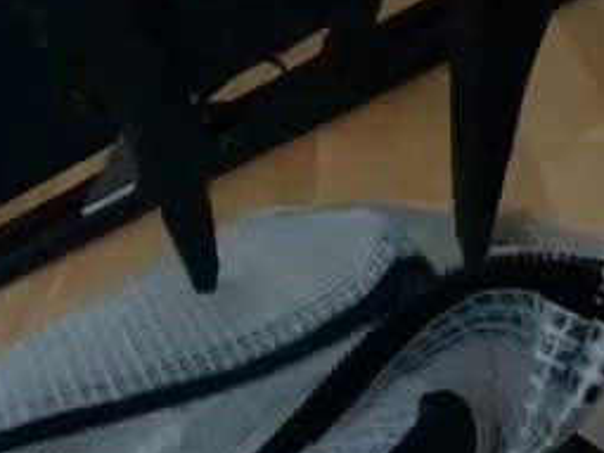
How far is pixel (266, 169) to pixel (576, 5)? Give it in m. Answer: 0.231
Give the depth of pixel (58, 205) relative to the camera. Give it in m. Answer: 0.664
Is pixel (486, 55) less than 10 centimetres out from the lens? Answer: No.
